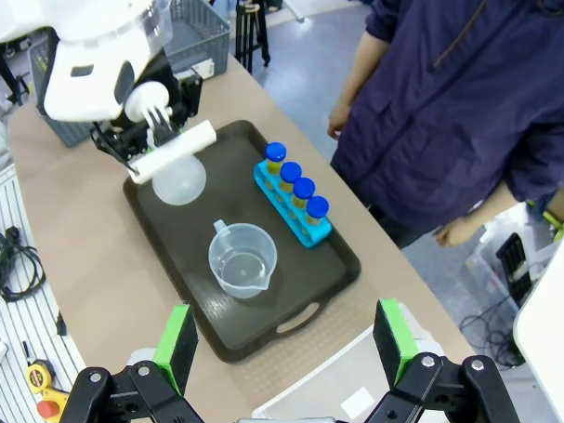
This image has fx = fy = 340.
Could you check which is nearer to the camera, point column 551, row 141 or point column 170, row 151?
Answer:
Point column 170, row 151
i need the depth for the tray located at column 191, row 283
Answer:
Around 55.3 centimeters
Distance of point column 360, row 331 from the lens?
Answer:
Around 54.9 centimeters
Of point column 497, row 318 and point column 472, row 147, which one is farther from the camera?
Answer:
Point column 497, row 318
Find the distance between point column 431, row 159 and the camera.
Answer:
Around 56.8 centimeters
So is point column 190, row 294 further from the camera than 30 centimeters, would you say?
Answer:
Yes
